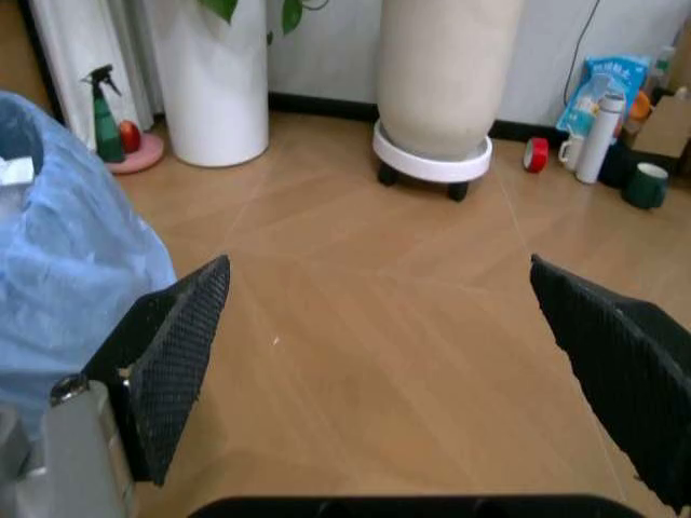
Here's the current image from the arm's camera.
i need the depth for the spot at pixel column 632, row 284
Round it. Don't use digits. -> ninety centimetres
I want to know how far the spot at pixel column 423, row 466 is from the camera. Round it. Don't use digits. -> fifty-six centimetres
Would the spot at pixel column 32, row 79 be farther from the viewpoint than the spot at pixel column 311, row 476? Return a boolean. -> true
Give the depth of the spot at pixel column 286, row 326 relative to the camera. Round it. Don't use digits. -> seventy-five centimetres
So which is further, the spot at pixel column 621, row 44 or the spot at pixel column 231, row 240? -> the spot at pixel column 621, row 44
What is the direct line distance between the spot at pixel column 621, row 44 and the spot at pixel column 632, row 284? Round it. Don't use digits. -> eighty-four centimetres
